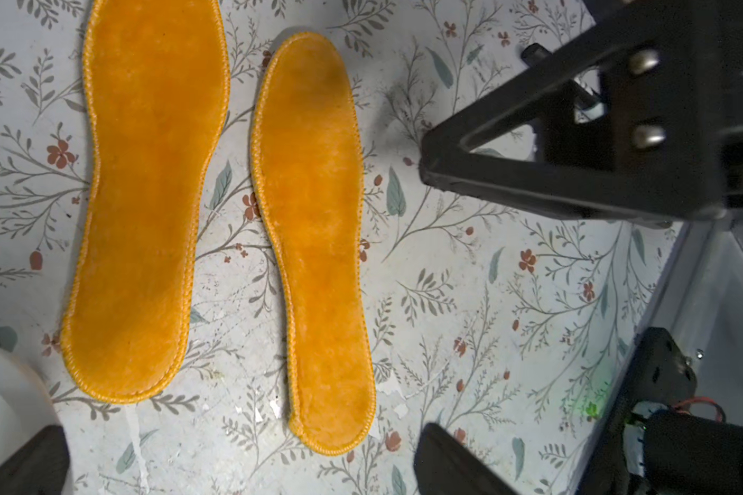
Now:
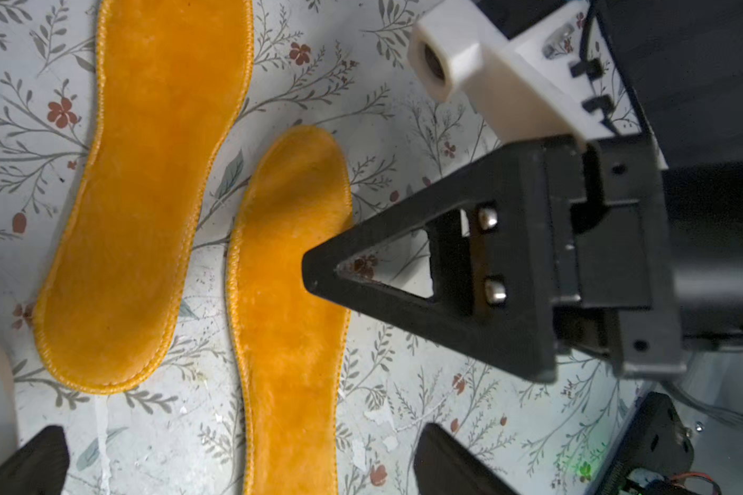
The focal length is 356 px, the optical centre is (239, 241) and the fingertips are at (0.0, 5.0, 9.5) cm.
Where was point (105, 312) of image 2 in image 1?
[124, 329]
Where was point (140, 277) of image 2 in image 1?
[152, 293]
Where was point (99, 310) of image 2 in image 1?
[118, 328]
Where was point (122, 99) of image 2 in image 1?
[114, 133]
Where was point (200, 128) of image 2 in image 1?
[188, 148]
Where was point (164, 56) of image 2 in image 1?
[147, 87]
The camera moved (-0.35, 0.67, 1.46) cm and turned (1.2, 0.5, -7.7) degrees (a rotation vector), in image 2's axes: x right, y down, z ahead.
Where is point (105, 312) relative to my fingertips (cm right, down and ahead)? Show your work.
In image 1: (124, 329)
Lens distortion: small
Without the rotation = (124, 329) rotated by (-1.2, -0.5, 7.7) degrees = (109, 321)
Parallax in y = 321 - 312 = 9 px, too small to triangulate
Estimated depth ≈ 15.7 cm
Right of the camera ≈ -5.9 cm
Down from the camera ≈ 2.9 cm
Offset = (right, down, depth) - fingertips = (-5.9, 2.9, 15.7) - (0.0, 5.0, 9.5) = (-5.9, -2.1, 6.2) cm
Would closing now pinch that exact spot? no
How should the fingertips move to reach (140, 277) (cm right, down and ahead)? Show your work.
In image 1: (152, 293)
Lens distortion: small
Without the rotation = (152, 293) rotated by (-1.2, -0.5, 7.7) degrees = (142, 288)
Parallax in y = 288 - 277 = 11 px
Pixels from centre = 288 - 241 = 47 px
Depth = (focal length × move down - pixels from centre × move ahead) / parallax = (356 × 0.67 - 47 × 1.46) / 11 = (238.52 - 68.62) / 11 = 169.9 / 11 = 15.4 cm
Right of the camera ≈ -4.3 cm
Down from the camera ≈ 1.4 cm
Offset = (right, down, depth) - fingertips = (-4.3, 1.4, 15.4) - (0.0, 5.0, 9.5) = (-4.3, -3.6, 5.9) cm
Would closing now pinch that exact spot? no
